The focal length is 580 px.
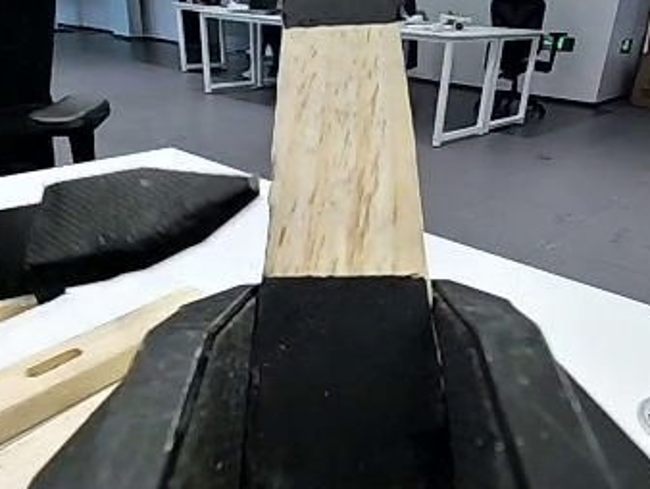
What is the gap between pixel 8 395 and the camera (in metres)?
0.304

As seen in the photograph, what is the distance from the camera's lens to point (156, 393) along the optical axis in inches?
2.60

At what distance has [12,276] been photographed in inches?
5.74

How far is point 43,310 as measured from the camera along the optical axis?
0.418m

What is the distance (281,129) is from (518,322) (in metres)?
0.067

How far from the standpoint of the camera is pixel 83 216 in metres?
0.145

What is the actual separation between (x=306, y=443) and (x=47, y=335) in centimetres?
35.9

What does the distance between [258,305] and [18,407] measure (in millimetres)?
261

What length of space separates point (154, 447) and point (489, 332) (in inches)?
1.66

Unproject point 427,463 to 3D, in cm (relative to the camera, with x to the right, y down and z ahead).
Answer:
(1.4, 3.0, 7.8)

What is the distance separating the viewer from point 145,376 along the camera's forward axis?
6.9 centimetres

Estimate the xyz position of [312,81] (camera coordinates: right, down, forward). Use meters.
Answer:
(-0.003, -0.035, 0.129)

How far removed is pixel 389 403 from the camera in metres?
0.083

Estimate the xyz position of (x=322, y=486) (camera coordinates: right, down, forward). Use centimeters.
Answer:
(0.0, 3.2, 7.7)

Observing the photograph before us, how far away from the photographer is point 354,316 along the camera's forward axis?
92 mm

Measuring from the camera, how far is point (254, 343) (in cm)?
9.0

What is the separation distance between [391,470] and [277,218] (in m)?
0.049
